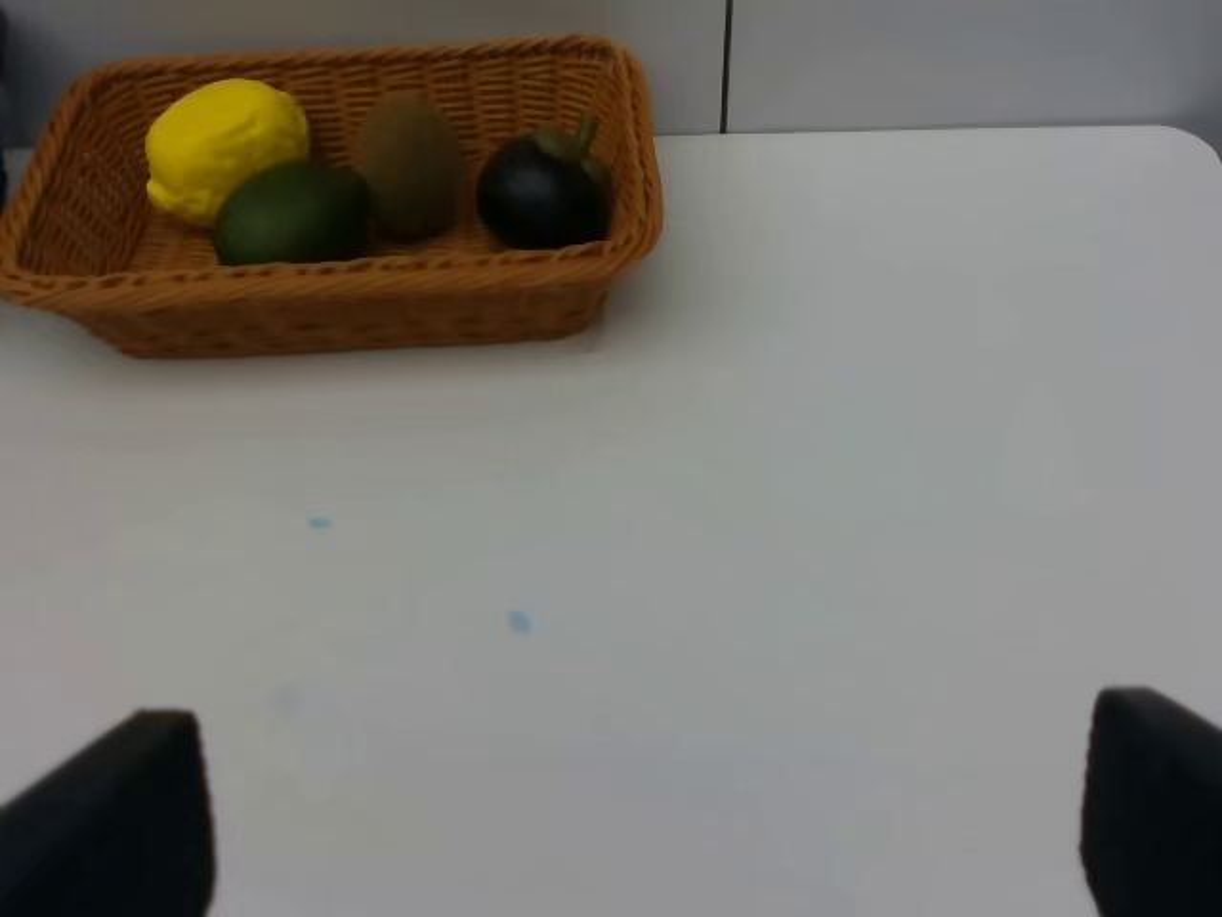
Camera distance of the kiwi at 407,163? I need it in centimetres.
Around 57.5 centimetres.
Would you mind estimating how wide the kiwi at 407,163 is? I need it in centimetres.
Around 5.2 centimetres.
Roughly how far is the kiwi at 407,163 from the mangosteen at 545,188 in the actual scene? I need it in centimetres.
Around 7.9 centimetres.
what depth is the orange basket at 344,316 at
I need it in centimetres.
Around 53.5 centimetres.
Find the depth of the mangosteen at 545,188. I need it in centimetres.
Around 54.4 centimetres.
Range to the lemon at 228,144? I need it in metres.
Around 0.567 metres.
